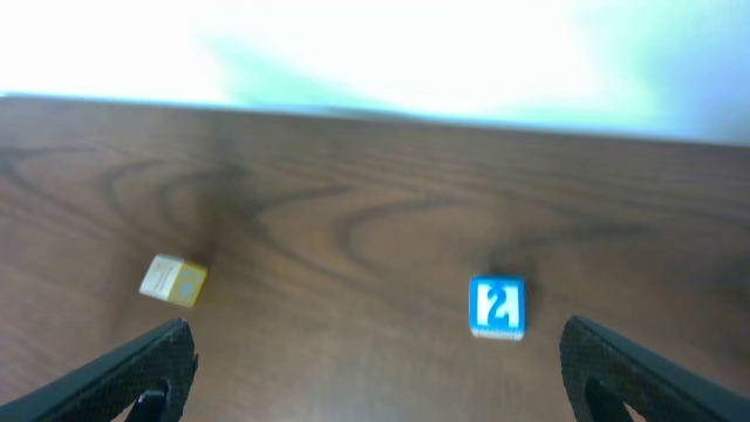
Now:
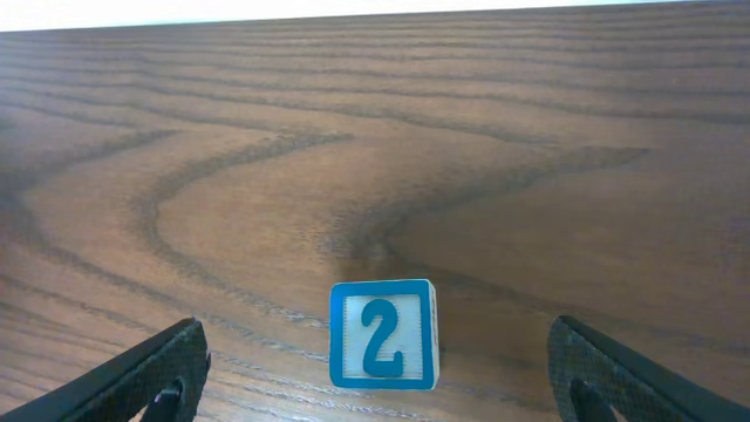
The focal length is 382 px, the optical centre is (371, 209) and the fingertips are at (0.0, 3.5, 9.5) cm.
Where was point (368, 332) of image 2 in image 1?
[490, 302]
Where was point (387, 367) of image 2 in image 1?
[500, 321]
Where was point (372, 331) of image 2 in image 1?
[492, 302]
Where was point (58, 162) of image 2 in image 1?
[280, 198]
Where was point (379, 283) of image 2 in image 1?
[497, 278]
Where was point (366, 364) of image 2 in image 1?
[489, 318]
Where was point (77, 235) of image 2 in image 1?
[296, 242]
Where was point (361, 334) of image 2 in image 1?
[487, 303]
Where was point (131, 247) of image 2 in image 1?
[333, 253]
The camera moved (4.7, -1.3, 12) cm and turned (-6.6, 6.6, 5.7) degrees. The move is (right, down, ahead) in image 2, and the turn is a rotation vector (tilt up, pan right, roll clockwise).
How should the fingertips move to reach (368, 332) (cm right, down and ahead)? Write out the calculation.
Match in image 1: (490, 302)
Lens distortion: small
Without the rotation = (490, 302) rotated by (6.6, -6.6, -5.7) degrees = (447, 245)
Disparity in y = 245 − 332 = -87 px
Pixels from centre = 245 − 209 = 36 px
Depth = (focal length × move down − pixels from centre × move ahead) ÷ disparity = (382 × (-1.3) − 36 × 12) ÷ (-87) = (-496.6 − 432) ÷ (-87) = -928.6 ÷ (-87) = 10.7 cm
Right of the camera = (x − centre x) × depth ÷ focal length = (368 − 371) × 10.7 ÷ 382 = -0.1 cm
Down from the camera = (y − centre y) × depth ÷ focal length = (332 − 209) × 10.7 ÷ 382 = 3.4 cm
Offset = (right, down, depth) − fingertips = (-0.1, 3.4, 10.7) − (0.0, 3.5, 9.5) = (-0.1, -0.1, 1.2) cm
Would closing now pinch that exact spot? maybe
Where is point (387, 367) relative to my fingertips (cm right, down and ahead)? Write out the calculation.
Match in image 1: (500, 321)
Lens distortion: small
Without the rotation = (500, 321) rotated by (6.6, -6.6, -5.7) degrees = (458, 261)
Disparity in y = 261 − 367 = -106 px
Pixels from centre = 261 − 209 = 52 px
Depth = (focal length × move down − pixels from centre × move ahead) ÷ disparity = (382 × (-1.3) − 52 × 12) ÷ (-106) = (-496.6 − 624) ÷ (-106) = -1120.6 ÷ (-106) = 10.6 cm
Right of the camera = (x − centre x) × depth ÷ focal length = (387 − 371) × 10.6 ÷ 382 = 0.4 cm
Down from the camera = (y − centre y) × depth ÷ focal length = (367 − 209) × 10.6 ÷ 382 = 4.4 cm
Offset = (right, down, depth) − fingertips = (0.4, 4.4, 10.6) − (0.0, 3.5, 9.5) = (0.4, 0.9, 1.1) cm
Would closing now pinch that exact spot? maybe
